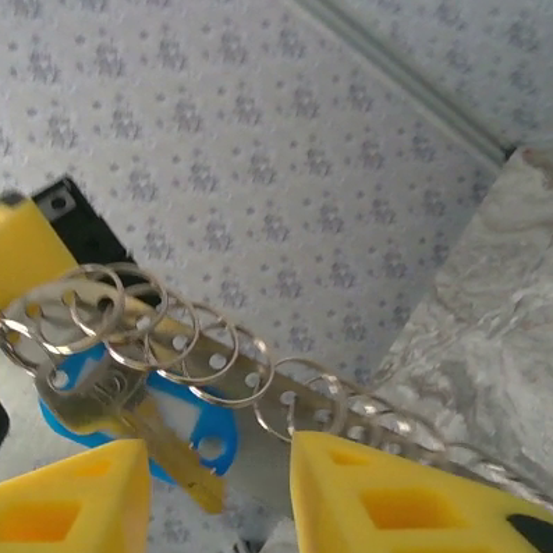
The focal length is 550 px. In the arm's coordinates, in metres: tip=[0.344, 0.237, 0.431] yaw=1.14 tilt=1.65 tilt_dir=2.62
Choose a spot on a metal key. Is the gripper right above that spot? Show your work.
Metal key: pixel (113, 403)
Where the gripper would land: right of the image
Error right in the image ≈ -0.023 m
Error up in the image ≈ 0.034 m
Image right, in the arm's axes = (cos(yaw), sin(yaw)) = (cos(1.14), sin(1.14)) = (0.418, 0.909)
Image up, in the arm's axes = (-sin(yaw), cos(yaw)) = (-0.909, 0.418)
Move = error right × image right + error up × image up = -0.023 × (0.418, 0.909) + 0.034 × (-0.909, 0.418) = (-0.041, -0.007) m
New position = tip + move = (0.344, 0.237) + (-0.041, -0.007) = (0.303, 0.230) m
Length of the move = √((-0.041)² + (-0.007)²) = 0.042 m
Lined up (within 0.02 m)? 0.042 ≥ 0.02, so no
